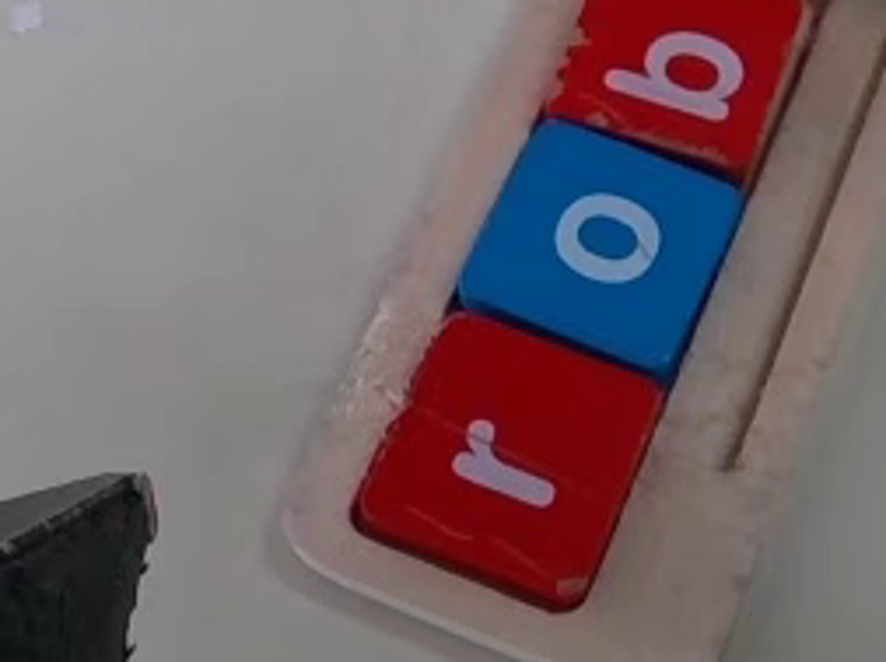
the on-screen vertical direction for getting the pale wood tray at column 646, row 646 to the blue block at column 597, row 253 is up
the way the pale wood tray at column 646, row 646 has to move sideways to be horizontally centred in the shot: left.
